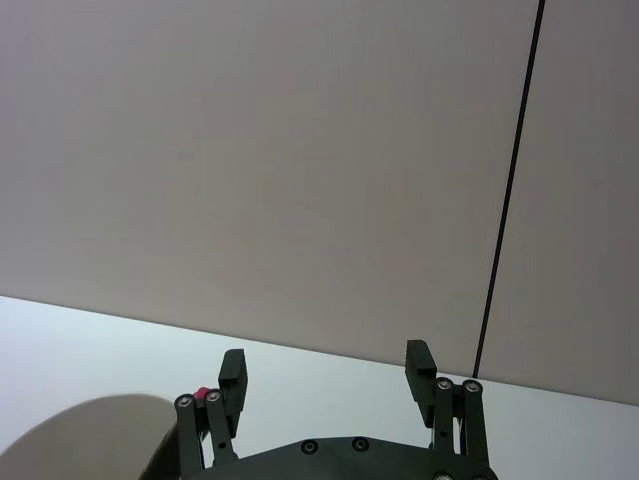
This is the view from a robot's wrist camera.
### nearer the camera? pixel 551,346 or pixel 498,57
pixel 498,57

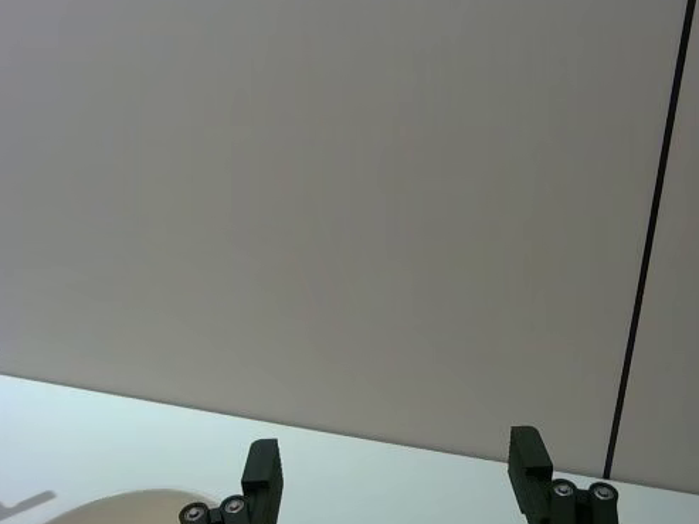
### nearer the camera? pixel 563,132 or pixel 158,523
pixel 158,523

